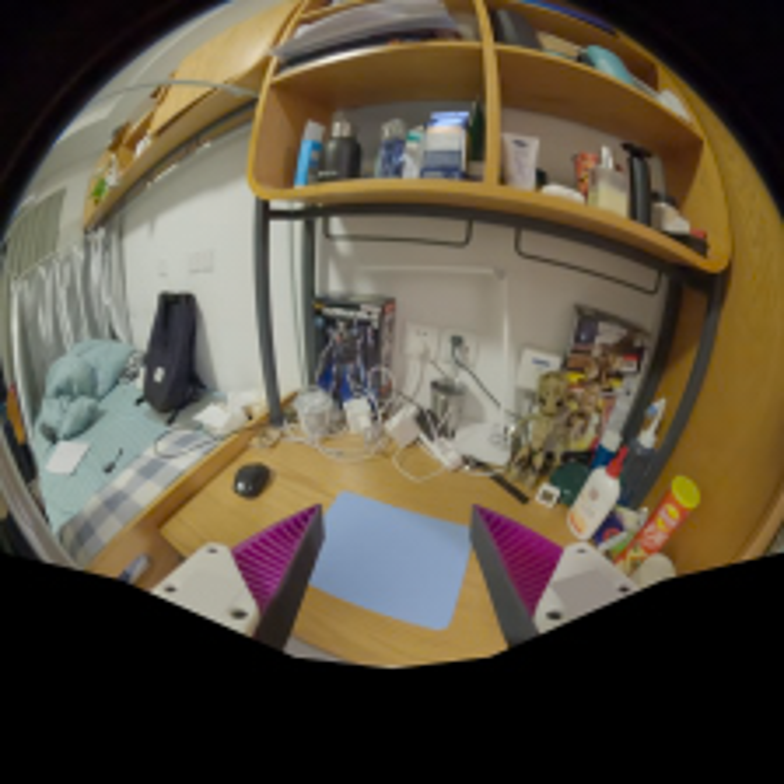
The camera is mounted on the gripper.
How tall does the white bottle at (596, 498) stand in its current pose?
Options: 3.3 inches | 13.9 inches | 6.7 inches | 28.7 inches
6.7 inches
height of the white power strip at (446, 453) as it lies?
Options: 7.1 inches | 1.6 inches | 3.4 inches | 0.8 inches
1.6 inches
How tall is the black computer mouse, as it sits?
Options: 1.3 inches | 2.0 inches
1.3 inches
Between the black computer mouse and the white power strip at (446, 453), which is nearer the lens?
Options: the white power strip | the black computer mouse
the black computer mouse
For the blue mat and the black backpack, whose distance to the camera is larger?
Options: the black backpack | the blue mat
the black backpack
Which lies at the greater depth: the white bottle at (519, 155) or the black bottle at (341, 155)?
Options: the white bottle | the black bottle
the black bottle
